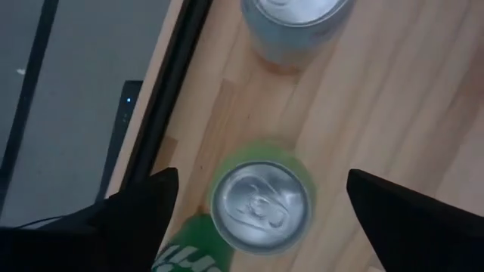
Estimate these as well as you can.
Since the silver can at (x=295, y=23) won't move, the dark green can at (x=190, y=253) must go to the right in the image to meet it.
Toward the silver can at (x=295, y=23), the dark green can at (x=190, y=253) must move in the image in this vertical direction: up.
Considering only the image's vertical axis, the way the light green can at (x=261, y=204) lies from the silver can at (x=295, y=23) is down.
